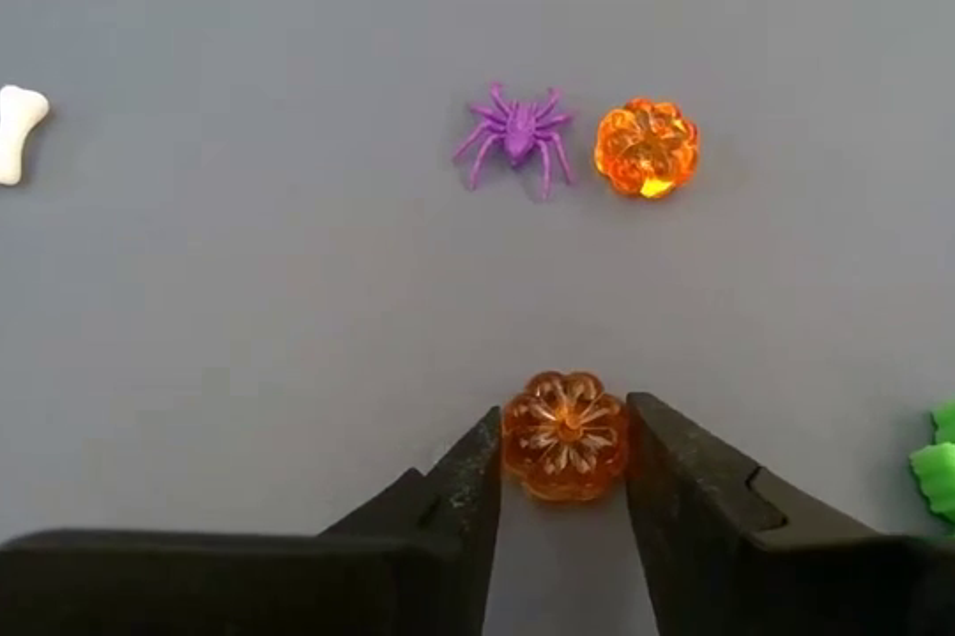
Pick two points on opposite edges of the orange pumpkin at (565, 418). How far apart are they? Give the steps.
Physical size ≈ 2.3 cm
Edge pixels: (565, 373), (565, 502)
Size in the image = 502 - 373 = 129 px
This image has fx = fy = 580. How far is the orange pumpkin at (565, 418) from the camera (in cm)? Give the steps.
Depth = focal length × physical size / size in the image = 580 × 2.3 / 129 = 10.3 cm
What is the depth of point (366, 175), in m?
0.131
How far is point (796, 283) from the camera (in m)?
0.123
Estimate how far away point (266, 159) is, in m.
0.132
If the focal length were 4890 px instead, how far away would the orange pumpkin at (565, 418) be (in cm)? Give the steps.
Depth = focal length × physical size / size in the image = 4890 × 2.3 / 129 = 87.2 cm
